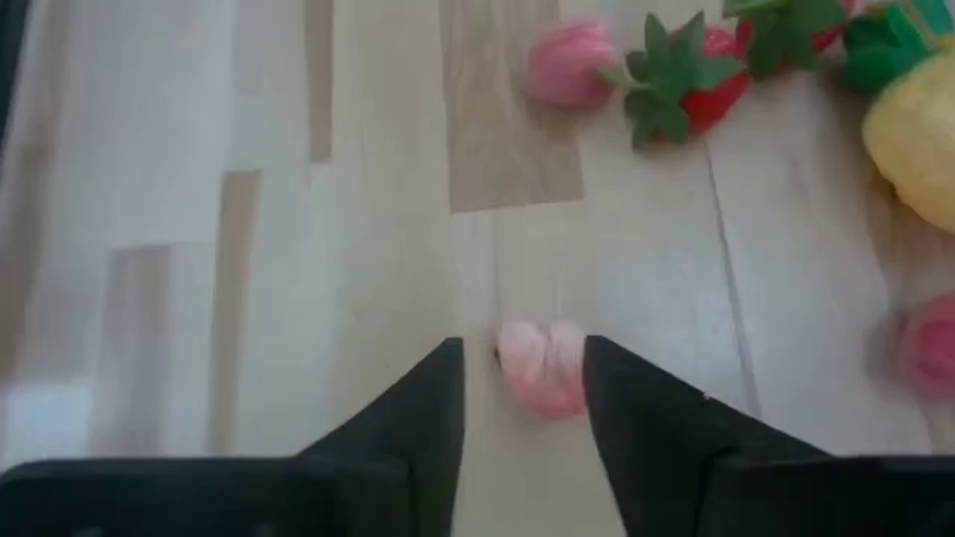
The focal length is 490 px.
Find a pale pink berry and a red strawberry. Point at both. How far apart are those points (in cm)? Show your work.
Pale pink berry: at (543, 367), depth ≈ 13.4 cm
Red strawberry: at (699, 87), depth ≈ 14.3 cm
Gap in the image plane ≈ 9.4 cm
Depth gap = 14.3 − 13.4 = 0.9 cm
Distance = √(gap in the image plane² + depth gap²) = √(9.4² + 0.9²) = 9.4 cm
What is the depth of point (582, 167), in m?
0.169
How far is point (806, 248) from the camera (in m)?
0.154
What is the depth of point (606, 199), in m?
0.165
